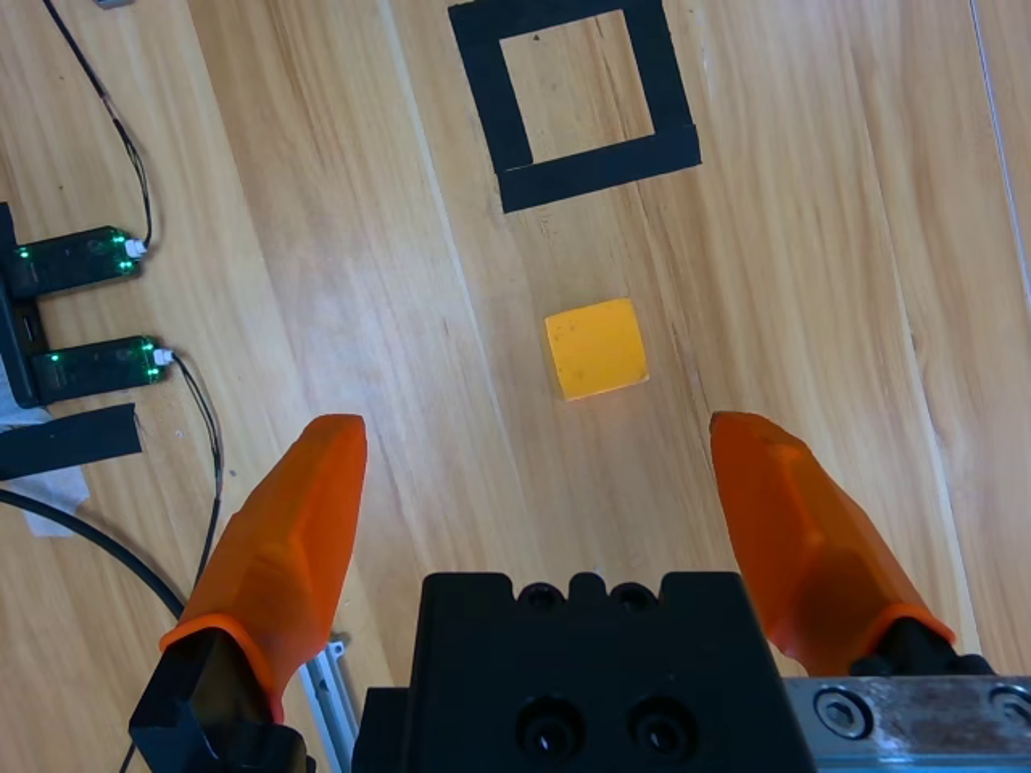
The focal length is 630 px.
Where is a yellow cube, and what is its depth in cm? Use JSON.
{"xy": [600, 358], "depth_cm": 27.9}
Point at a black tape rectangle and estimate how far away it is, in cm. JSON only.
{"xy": [94, 435], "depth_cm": 30.7}
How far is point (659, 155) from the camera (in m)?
0.312
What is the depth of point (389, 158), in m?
0.305
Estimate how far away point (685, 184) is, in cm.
31.4
